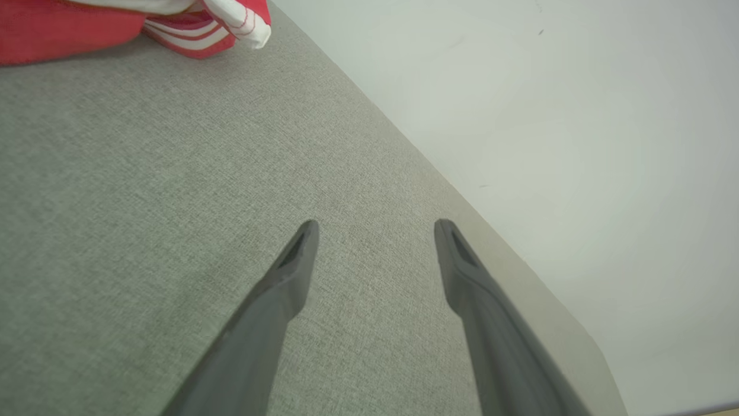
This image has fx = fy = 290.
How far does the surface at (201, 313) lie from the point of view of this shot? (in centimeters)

~13.3 centimeters

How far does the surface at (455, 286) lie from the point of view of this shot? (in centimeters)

~8.3 centimeters

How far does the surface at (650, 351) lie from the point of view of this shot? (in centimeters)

~81.8 centimeters

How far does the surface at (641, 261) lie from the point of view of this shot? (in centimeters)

~67.3 centimeters

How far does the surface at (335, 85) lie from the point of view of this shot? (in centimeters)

~35.6 centimeters

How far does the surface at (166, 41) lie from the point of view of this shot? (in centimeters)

~19.2 centimeters

